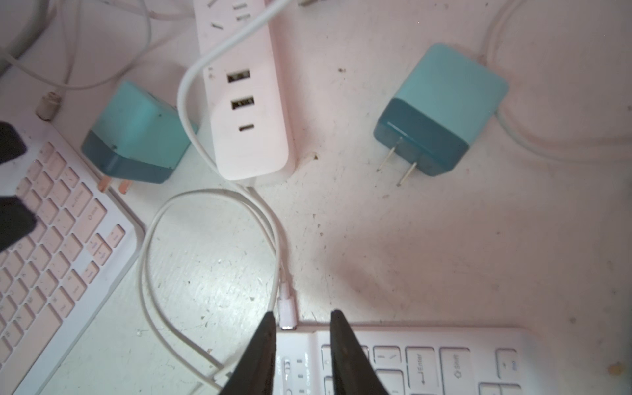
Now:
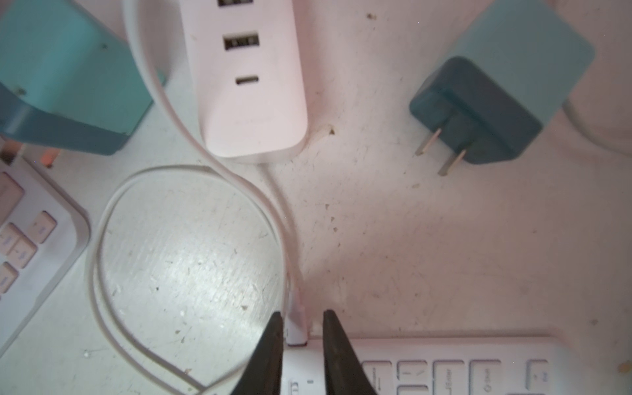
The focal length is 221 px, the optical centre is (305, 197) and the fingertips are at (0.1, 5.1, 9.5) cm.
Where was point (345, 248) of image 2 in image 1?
[330, 250]
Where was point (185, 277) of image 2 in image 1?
[208, 273]
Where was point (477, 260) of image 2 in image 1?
[445, 258]
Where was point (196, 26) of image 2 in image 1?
[214, 96]
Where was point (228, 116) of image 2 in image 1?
[235, 152]
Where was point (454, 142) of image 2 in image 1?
[410, 159]
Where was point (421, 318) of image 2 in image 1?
[397, 310]
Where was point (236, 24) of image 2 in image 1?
[239, 92]
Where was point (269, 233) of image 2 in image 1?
[266, 238]
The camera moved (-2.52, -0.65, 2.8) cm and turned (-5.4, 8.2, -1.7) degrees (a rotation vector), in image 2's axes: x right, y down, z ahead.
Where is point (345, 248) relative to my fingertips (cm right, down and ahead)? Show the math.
Match in image 1: (330, 250)
Lens distortion: small
Without the rotation = (330, 250) rotated by (5.4, -8.2, 1.7) degrees = (297, 228)
Shift in x = 297 − 345 = -48 px
Pixels from centre = 297 − 305 = -8 px
Depth = (focal length × move right − pixels from centre × move ahead) / shift = (221 × (-2.52) − (-8) × 2.8) / (-48) = (-556.92 − (-22.4)) / (-48) = -534.52 / (-48) = 11.1 cm
Right of the camera ≈ 2.0 cm
Down from the camera ≈ 2.4 cm
From the fingertips = (right, down, depth) − fingertips = (2.0, 2.4, 11.1) − (0.1, 5.1, 9.5) = (1.9, -2.7, 1.6) cm
Between the fingers? no
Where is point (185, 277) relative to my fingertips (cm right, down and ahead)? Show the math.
Match in image 1: (208, 273)
Lens distortion: small
Without the rotation = (208, 273) rotated by (5.4, -8.2, 1.7) degrees = (169, 252)
Shift in y = 252 − 277 = -25 px
Pixels from centre = 252 − 197 = 55 px
Depth = (focal length × move down − pixels from centre × move ahead) / shift = (221 × (-0.65) − 55 × 2.8) / (-25) = (-143.65 − 154) / (-25) = -297.65 / (-25) = 11.9 cm
Right of the camera ≈ -6.5 cm
Down from the camera ≈ 4.0 cm
From the fingertips = (right, down, depth) − fingertips = (-6.5, 4.0, 11.9) − (0.1, 5.1, 9.5) = (-6.6, -1.1, 2.4) cm
Between the fingers? no
